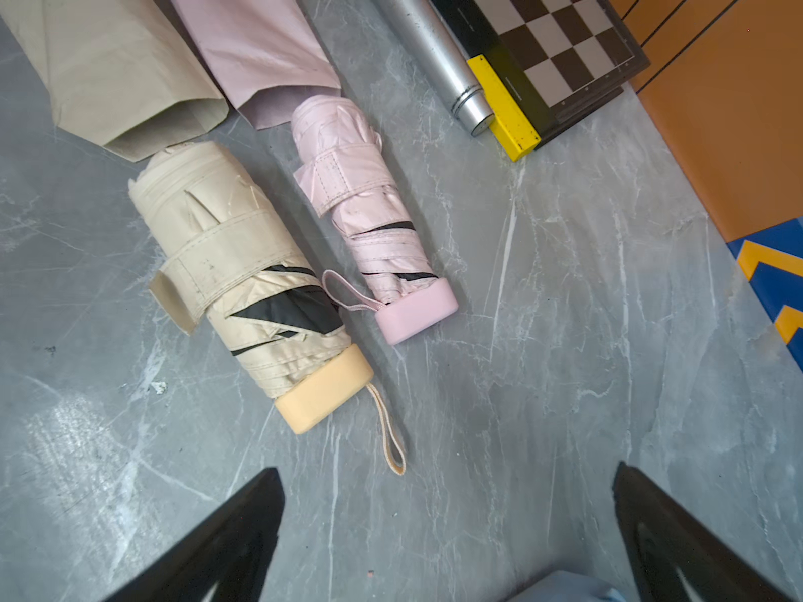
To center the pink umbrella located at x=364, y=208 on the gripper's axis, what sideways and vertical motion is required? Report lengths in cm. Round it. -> Left 6 centimeters and up 4 centimeters
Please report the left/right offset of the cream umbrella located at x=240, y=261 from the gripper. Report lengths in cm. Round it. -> Left 11 centimeters
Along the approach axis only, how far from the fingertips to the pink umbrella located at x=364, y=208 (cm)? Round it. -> 15 centimeters
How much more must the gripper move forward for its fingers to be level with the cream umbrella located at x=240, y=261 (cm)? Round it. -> 10 centimeters
